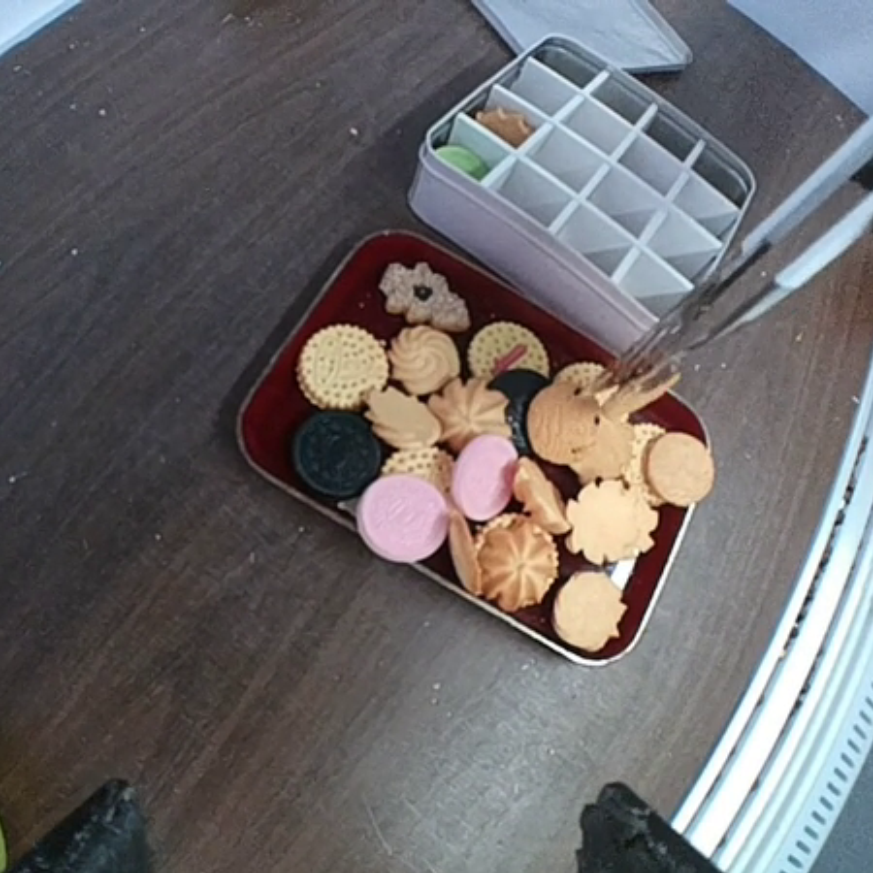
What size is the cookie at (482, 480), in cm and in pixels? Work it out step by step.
Physical size ≈ 4.4 cm
Edge pixels: (476, 521), (489, 435)
Size in pixels = √((489 - 476)² + (521 - 435)²) = 87 px
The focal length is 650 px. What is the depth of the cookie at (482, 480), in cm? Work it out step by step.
Distance from the camera = focal length × physical size / size in pixels = 650 × 4.4 / 87 = 32.9 cm
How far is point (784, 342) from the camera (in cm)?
39.8
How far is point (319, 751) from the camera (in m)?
0.307
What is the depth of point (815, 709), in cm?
33.6
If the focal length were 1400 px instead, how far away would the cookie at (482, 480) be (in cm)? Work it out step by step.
Distance from the camera = focal length × physical size / size in pixels = 1400 × 4.4 / 87 = 70.8 cm
